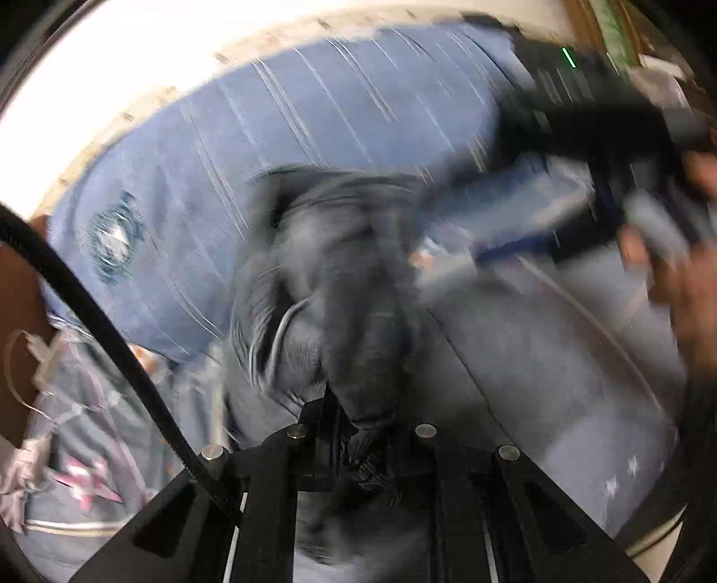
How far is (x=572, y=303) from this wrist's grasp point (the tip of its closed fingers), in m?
0.258

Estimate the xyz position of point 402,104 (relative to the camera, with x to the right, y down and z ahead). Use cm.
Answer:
(8.4, -38.5, 41.6)

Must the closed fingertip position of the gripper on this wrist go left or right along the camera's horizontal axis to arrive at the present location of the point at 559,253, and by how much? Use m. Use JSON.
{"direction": "right", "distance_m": 0.130}

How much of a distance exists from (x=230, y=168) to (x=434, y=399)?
0.459 metres

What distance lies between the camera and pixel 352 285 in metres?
0.102

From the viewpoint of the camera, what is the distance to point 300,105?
0.389m

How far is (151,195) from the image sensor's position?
36.9 centimetres

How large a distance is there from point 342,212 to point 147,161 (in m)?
0.512

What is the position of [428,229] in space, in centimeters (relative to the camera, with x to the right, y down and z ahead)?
(12.4, -13.7, 46.5)

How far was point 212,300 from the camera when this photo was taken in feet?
1.456

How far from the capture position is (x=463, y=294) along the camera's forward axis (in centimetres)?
28.0

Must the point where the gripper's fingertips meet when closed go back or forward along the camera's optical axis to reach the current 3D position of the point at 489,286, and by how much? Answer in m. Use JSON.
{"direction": "forward", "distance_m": 0.161}

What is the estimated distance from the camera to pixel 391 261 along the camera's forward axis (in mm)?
116

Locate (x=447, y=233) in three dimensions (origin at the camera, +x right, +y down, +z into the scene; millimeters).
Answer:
(149, -123, 433)

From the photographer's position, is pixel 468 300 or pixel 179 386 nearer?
pixel 468 300

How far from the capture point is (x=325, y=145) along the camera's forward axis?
0.416 meters

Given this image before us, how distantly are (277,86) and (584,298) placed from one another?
0.581m

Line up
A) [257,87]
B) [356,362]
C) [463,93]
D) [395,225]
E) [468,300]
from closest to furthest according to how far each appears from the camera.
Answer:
1. [356,362]
2. [395,225]
3. [468,300]
4. [257,87]
5. [463,93]

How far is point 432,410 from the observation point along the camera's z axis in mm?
196

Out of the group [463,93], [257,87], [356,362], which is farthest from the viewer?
[463,93]

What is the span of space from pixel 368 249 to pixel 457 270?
0.230 m

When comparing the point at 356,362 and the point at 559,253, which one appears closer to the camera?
the point at 356,362

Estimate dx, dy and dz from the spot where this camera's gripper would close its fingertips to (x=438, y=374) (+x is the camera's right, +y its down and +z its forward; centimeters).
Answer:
(6.8, 2.2, 8.8)

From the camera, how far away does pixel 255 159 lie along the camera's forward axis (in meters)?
0.400

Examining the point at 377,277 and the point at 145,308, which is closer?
the point at 377,277

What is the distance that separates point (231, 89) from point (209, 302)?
1.344ft

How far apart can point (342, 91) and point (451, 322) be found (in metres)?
0.451
